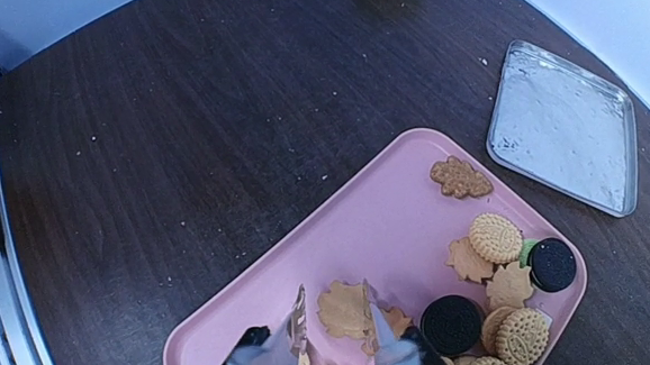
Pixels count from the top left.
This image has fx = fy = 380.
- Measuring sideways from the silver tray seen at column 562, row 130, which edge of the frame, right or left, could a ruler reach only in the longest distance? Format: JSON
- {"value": "left"}
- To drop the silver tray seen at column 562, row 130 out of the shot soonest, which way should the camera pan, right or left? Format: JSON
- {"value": "left"}
